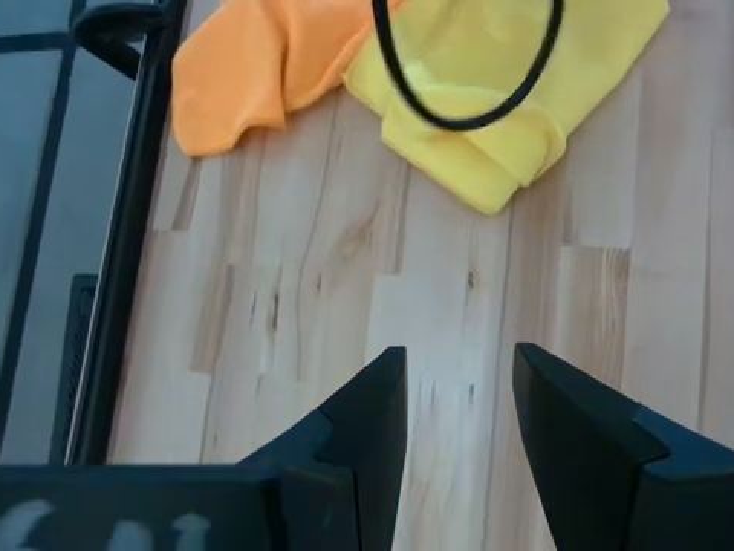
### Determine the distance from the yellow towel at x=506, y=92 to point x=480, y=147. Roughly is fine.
Roughly 4 centimeters.

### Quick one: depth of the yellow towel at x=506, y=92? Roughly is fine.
The depth is 33 centimeters.

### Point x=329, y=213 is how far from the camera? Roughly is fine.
39 centimeters from the camera.

